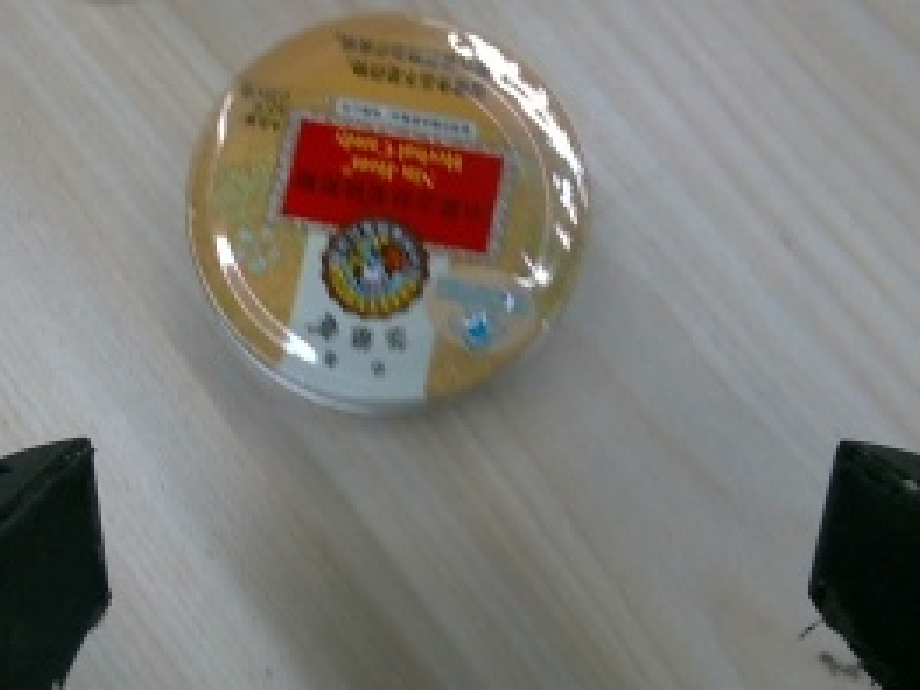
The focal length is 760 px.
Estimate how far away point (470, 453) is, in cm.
15.0
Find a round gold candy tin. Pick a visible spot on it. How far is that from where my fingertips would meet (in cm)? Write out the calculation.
Where the fingertips would meet: pixel (450, 464), depth ~ 11.2 cm
Round gold candy tin: pixel (390, 176), depth ~ 13.2 cm
Ahead = object depth - fingertip depth = 13.2 - 11.2 = 2.0 cm
Right of the fingertips ~ -0.9 cm
Down from the fingertips ~ -4.8 cm
Total distance = sqrt(ahead**2 + right**2 + down**2) = sqrt(2.0**2 + (-0.9)**2 + (-4.8)**2) = 5.3 cm
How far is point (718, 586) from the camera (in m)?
0.148
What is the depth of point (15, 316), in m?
0.153
